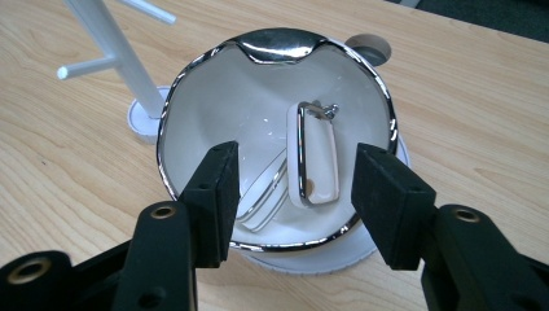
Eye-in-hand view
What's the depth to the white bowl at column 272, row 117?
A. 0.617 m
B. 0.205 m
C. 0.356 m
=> B
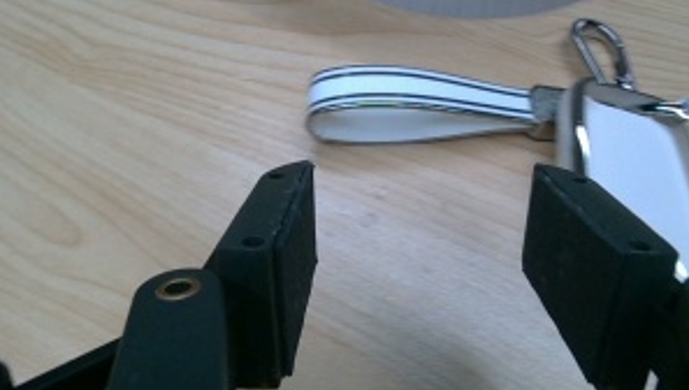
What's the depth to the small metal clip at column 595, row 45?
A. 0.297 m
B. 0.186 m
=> B
